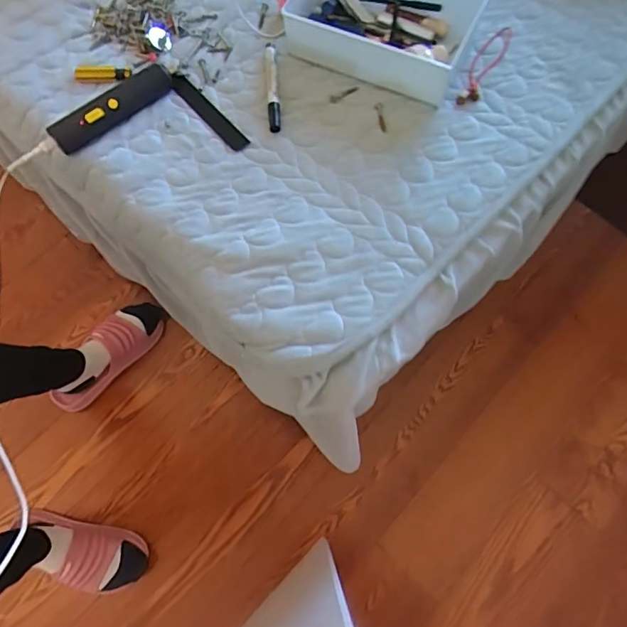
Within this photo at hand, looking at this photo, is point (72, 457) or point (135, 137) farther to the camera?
point (72, 457)

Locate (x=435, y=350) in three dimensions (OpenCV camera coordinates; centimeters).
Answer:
(24.2, 7.4, 96.1)

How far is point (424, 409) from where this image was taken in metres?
0.94

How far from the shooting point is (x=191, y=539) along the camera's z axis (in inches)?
34.26

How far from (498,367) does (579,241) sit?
33.0 cm

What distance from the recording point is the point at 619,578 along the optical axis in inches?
33.36

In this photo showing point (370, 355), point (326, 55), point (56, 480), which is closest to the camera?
point (370, 355)

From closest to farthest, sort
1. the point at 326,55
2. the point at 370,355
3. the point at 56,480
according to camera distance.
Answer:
the point at 370,355 → the point at 326,55 → the point at 56,480

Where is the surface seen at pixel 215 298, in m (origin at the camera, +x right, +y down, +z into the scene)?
(-0.105, -0.016, 0.520)

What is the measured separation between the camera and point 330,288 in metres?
0.51

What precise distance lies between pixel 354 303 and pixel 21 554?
68.8 centimetres

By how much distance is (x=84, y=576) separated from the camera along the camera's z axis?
80.3 cm

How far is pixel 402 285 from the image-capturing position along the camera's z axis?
1.689ft

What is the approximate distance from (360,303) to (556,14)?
0.53 meters

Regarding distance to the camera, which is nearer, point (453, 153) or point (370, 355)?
point (370, 355)

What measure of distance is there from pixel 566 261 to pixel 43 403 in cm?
107.9

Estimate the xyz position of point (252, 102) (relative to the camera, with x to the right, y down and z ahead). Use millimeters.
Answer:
(-77, -266, 610)

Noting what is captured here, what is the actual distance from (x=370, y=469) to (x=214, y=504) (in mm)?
293

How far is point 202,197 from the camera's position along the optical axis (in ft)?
1.84

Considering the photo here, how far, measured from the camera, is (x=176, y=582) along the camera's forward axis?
2.782 ft

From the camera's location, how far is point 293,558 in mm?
862

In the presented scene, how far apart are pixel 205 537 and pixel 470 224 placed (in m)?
0.71

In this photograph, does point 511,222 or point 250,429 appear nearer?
point 511,222
